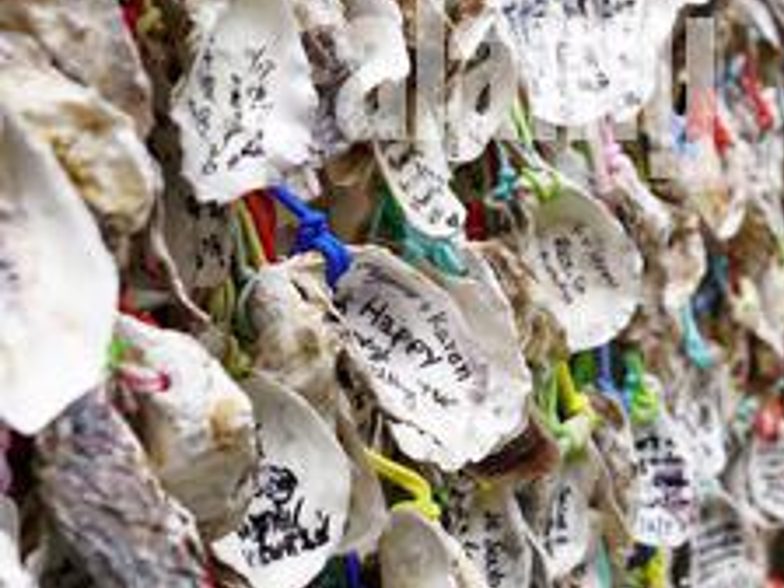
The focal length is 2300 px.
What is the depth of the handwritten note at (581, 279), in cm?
106.2
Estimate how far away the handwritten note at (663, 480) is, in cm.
121.8
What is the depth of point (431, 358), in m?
0.85
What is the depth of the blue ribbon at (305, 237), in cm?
79.6
